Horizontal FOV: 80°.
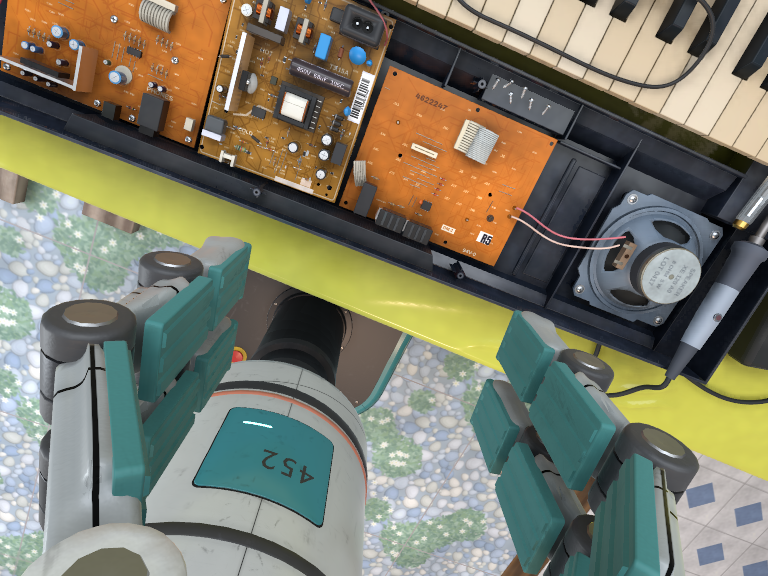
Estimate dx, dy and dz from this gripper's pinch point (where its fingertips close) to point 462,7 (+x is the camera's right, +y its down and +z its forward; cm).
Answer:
(6.2, -22.6, 18.5)

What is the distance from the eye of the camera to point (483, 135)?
390 mm

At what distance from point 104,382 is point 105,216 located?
1.255 m

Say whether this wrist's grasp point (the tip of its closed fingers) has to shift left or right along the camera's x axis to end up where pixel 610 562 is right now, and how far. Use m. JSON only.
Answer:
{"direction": "right", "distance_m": 0.041}

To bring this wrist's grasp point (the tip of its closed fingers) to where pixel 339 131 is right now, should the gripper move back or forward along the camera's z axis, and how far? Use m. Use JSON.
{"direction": "forward", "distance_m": 0.239}

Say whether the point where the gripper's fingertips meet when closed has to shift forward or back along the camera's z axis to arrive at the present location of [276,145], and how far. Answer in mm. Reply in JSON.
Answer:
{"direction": "forward", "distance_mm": 245}

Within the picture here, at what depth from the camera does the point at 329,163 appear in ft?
1.304

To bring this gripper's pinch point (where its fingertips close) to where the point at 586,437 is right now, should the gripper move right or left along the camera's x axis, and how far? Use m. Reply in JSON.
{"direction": "right", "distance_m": 0.050}

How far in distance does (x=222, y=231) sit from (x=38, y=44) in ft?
0.671

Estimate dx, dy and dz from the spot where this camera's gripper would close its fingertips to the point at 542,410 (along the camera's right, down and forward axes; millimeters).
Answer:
(48, 11, -23)

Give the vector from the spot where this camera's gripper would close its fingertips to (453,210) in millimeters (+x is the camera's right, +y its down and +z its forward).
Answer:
(69, -94, 277)

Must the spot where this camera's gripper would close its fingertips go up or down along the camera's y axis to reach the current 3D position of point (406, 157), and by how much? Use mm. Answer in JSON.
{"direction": "up", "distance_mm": 139}

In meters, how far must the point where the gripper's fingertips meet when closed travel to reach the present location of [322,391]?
0.469

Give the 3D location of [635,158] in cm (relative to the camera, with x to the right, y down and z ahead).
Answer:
(22.9, -11.8, 41.7)

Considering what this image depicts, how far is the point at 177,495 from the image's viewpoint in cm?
39.2

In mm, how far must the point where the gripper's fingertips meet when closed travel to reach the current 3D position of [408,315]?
340

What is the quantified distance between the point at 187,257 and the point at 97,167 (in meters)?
0.396

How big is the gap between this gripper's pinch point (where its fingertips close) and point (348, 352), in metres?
0.950

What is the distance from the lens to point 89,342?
0.078 metres

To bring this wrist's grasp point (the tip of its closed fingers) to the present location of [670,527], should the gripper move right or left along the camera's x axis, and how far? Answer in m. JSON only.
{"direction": "right", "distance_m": 0.051}
